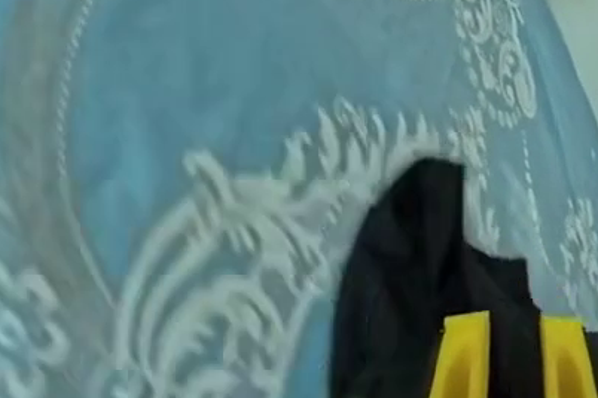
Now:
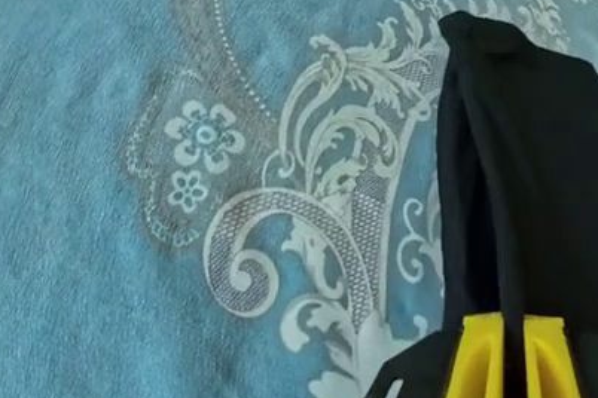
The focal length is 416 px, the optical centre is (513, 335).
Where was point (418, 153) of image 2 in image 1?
[311, 347]
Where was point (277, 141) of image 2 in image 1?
[115, 343]
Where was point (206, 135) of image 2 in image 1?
[9, 331]
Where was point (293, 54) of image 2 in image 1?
[156, 181]
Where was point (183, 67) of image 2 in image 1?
out of view
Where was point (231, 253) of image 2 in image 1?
out of view
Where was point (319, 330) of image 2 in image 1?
out of view
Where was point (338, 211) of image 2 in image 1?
out of view
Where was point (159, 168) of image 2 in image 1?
out of view
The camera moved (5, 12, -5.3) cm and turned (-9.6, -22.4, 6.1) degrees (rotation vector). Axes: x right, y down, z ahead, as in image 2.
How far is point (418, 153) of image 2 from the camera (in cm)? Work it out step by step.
Same point in image 1: (311, 347)
Lens distortion: too large to triangulate
Depth by eye ≈ 31.1 cm
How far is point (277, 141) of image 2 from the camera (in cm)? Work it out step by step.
Same point in image 1: (115, 343)
Lens distortion: too large to triangulate
Depth by eye ≈ 23.4 cm
